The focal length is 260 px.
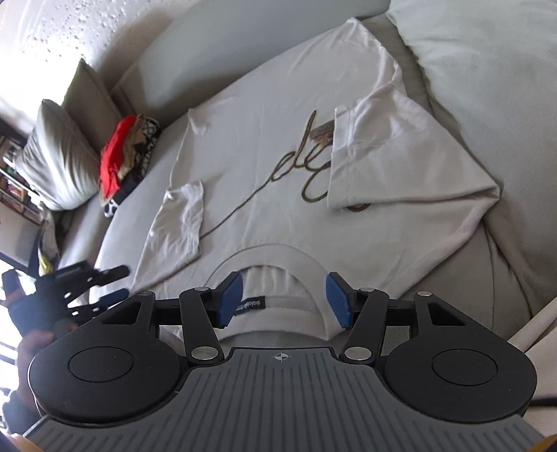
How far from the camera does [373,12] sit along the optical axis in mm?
373

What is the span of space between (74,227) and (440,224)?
144.4cm

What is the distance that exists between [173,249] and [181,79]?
0.522 m

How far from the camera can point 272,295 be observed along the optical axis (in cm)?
21.5

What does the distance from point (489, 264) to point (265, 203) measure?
0.230 meters

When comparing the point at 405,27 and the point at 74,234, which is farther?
the point at 74,234

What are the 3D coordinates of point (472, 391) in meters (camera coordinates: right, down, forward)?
(0.042, 0.038, 0.038)

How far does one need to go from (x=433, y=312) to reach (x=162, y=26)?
0.900 meters

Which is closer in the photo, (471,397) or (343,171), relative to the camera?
(471,397)

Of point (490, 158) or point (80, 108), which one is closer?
point (490, 158)

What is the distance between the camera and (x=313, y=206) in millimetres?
248

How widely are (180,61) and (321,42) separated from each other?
38.6 centimetres

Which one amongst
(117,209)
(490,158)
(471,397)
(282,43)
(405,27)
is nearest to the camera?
(471,397)

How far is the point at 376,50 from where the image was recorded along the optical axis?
0.333m

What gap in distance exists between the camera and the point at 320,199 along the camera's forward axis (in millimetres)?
247

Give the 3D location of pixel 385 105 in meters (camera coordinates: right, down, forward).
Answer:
(0.116, -0.137, 0.264)

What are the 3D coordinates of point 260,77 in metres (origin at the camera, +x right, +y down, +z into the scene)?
(-0.054, -0.315, 0.492)

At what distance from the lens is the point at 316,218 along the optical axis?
237 mm

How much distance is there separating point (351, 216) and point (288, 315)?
3.85 inches

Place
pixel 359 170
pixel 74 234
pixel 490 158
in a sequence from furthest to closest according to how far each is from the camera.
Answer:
pixel 74 234
pixel 359 170
pixel 490 158

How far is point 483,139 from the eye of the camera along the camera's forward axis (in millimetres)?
177

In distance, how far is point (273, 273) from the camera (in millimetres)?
229

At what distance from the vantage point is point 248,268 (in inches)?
9.79
